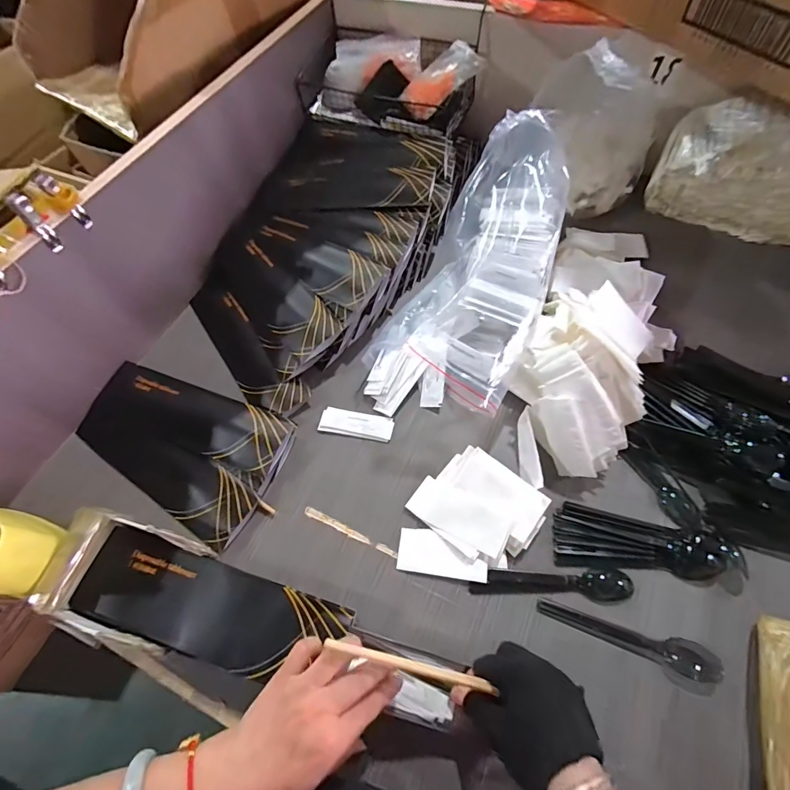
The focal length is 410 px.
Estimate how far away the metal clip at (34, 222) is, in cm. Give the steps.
Opposite edges: (9, 194), (63, 249)
Actual span across the line of sight ≈ 8.1 cm
Span in the image = √((63 - 9)² + (249 - 194)²) = 77 px
Depth = focal length × actual span / span in the image = 410 × 8.1 / 77 = 43.1 cm
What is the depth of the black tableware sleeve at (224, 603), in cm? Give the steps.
Opposite edges: (104, 540), (342, 634)
Actual span across the line of sight ≈ 25.5 cm
Span in the image = √((342 - 104)² + (634 - 540)²) = 256 px
Depth = focal length × actual span / span in the image = 410 × 25.5 / 256 = 40.8 cm
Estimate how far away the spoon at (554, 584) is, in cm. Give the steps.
Opposite edges: (468, 586), (634, 586)
Actual span across the line of sight ≈ 17.7 cm
Span in the image = 634 - 468 = 166 px
Depth = focal length × actual span / span in the image = 410 × 17.7 / 166 = 43.7 cm
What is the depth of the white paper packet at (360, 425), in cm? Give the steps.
Opposite edges: (320, 418), (392, 430)
Actual span across the line of sight ≈ 9.5 cm
Span in the image = √((392 - 320)² + (430 - 418)²) = 73 px
Depth = focal length × actual span / span in the image = 410 × 9.5 / 73 = 53.4 cm
